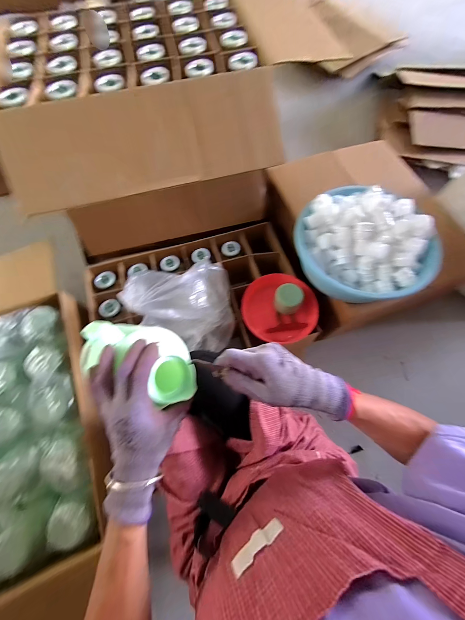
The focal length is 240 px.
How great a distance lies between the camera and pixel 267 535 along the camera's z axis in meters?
0.26

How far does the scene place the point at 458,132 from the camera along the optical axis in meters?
1.13

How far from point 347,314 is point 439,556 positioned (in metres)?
0.62

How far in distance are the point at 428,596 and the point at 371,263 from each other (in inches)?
24.54

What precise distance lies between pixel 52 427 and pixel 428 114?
2.09 meters

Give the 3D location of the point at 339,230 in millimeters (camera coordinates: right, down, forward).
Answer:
(292, -217, 644)

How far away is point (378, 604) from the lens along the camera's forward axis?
0.534 ft

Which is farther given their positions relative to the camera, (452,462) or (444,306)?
(444,306)

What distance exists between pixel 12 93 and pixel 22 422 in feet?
2.57

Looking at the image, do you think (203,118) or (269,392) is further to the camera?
(203,118)

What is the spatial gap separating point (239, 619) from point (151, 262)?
82.5 centimetres

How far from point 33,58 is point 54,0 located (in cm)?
138.7

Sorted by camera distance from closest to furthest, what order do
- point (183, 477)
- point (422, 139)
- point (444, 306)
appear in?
point (183, 477)
point (444, 306)
point (422, 139)

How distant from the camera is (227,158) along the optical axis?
0.60 meters

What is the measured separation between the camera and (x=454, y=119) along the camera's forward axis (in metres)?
1.16

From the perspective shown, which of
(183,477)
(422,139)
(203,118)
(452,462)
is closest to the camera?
(452,462)

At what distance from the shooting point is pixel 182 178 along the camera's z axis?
2.001 feet

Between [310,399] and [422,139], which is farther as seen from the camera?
[422,139]

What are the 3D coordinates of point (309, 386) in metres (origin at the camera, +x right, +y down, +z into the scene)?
(0.090, 0.089, 0.275)

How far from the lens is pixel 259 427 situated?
44.2cm

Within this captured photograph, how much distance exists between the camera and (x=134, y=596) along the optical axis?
248 millimetres

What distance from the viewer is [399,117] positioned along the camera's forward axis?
139.3 centimetres

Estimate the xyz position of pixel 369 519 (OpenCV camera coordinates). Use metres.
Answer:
(0.131, 0.200, 0.226)
